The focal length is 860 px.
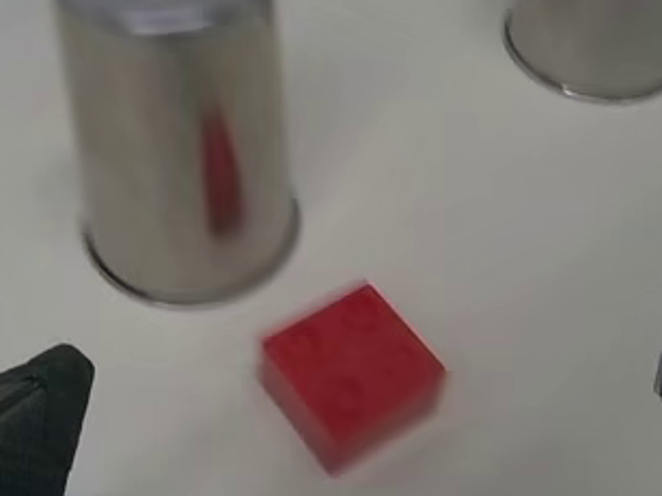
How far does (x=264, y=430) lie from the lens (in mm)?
202

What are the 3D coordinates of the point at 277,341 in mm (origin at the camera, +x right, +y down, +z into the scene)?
(-13, 22, 197)

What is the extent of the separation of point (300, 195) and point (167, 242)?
1.94 inches

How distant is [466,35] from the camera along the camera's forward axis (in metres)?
0.292

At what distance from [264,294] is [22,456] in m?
0.148

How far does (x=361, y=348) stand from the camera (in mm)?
197

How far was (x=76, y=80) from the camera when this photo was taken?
0.189 meters

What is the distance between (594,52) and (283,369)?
148mm

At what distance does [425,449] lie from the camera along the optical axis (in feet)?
0.653

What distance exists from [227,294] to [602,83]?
0.454 feet

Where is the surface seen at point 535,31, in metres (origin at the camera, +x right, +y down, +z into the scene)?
(0.065, -0.069, 0.278)

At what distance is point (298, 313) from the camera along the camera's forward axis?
0.223 meters

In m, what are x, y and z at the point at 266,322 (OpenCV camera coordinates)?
(-0.017, 0.019, 0.221)

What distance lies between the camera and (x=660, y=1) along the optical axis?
0.835ft

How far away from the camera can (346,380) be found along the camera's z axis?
0.192 meters

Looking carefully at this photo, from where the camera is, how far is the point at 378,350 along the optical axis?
0.197m
